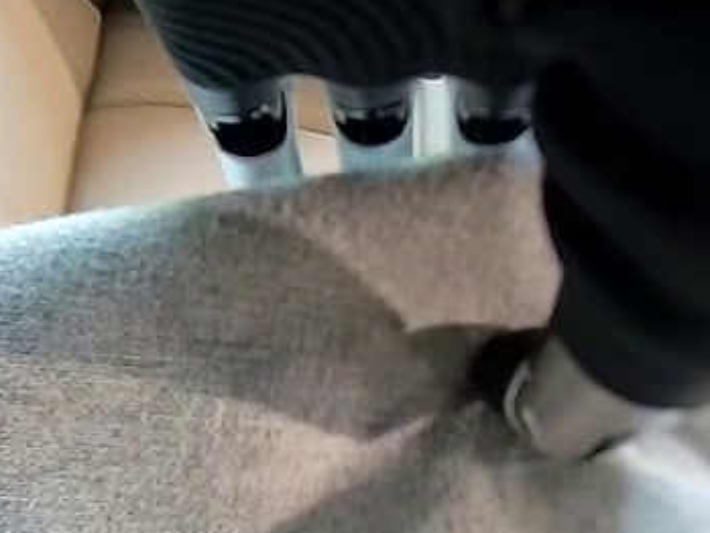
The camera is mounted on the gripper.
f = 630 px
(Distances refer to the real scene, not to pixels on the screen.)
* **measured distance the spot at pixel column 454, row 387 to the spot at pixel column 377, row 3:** 6.0 centimetres
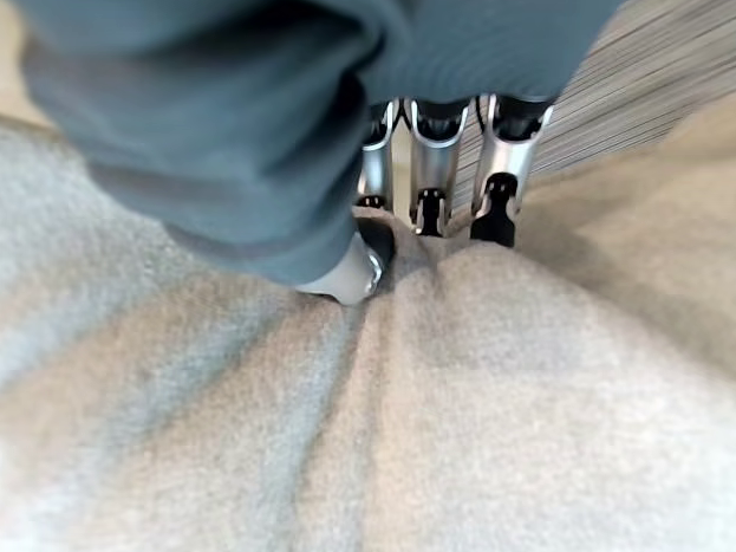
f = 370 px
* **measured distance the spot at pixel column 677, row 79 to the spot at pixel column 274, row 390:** 63.7 centimetres
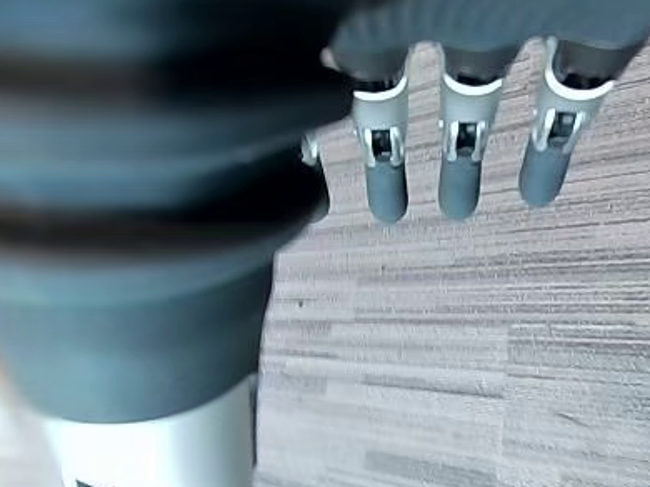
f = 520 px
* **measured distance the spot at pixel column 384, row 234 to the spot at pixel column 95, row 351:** 74.1 centimetres
